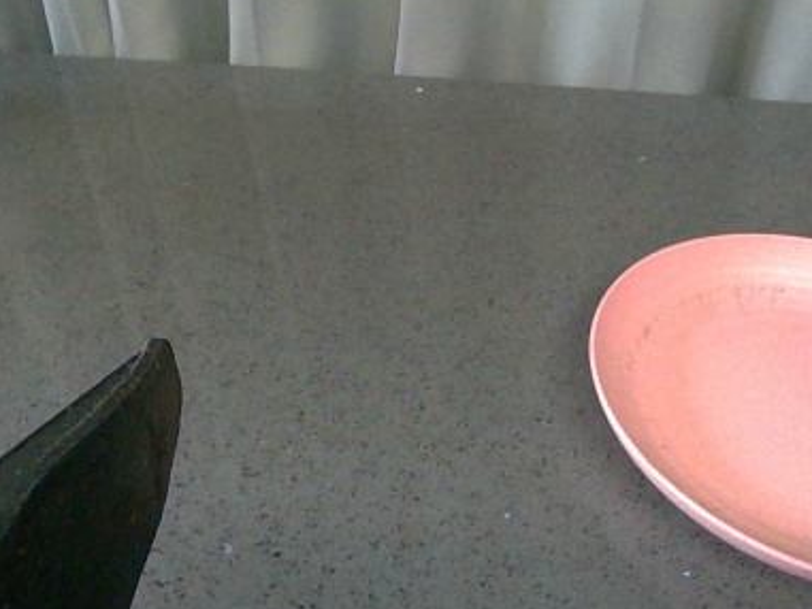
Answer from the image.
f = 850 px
Q: how far are the fingertips from the plate seen at (x=755, y=388)? I need it in centimetres. Leave out the unit. 36.3
